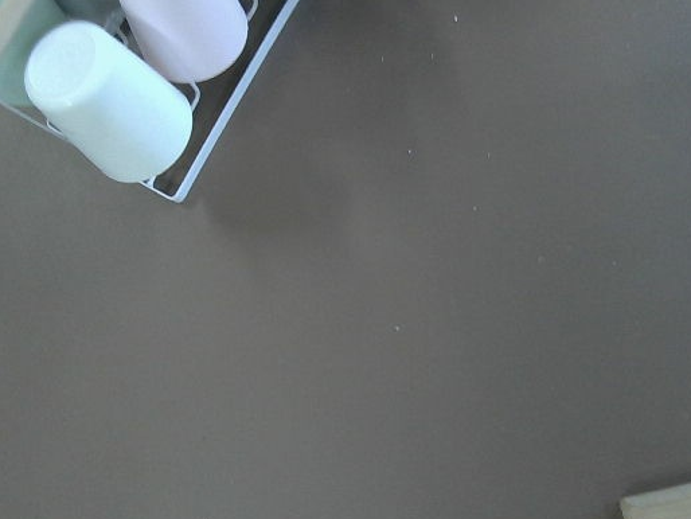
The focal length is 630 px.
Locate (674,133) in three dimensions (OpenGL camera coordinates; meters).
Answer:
(0.249, 0.095, -0.472)

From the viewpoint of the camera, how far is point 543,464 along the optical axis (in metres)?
0.44

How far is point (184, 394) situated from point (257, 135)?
218 millimetres

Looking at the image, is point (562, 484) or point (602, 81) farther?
point (602, 81)

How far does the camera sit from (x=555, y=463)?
0.44 m

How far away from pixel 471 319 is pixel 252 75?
27.2cm

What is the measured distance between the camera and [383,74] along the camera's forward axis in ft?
1.69

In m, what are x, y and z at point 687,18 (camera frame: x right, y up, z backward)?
(0.269, 0.190, -0.486)

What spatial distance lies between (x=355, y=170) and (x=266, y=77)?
115mm

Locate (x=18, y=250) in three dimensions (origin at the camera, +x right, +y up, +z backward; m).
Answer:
(-0.281, 0.008, -0.535)

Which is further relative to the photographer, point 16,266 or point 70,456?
point 16,266

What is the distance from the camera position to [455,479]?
0.45 meters

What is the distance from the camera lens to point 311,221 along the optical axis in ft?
1.65

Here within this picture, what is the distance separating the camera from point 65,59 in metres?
0.34

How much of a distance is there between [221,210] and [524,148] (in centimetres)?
24.8

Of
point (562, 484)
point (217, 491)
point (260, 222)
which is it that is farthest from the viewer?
point (260, 222)

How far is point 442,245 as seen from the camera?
1.581ft

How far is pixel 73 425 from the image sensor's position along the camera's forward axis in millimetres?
499

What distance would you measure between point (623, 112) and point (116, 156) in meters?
0.37

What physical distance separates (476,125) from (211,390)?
11.59 inches

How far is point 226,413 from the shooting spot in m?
0.48

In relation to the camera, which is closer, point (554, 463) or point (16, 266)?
point (554, 463)

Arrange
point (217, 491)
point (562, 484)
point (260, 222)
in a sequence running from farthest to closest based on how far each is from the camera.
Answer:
point (260, 222), point (217, 491), point (562, 484)
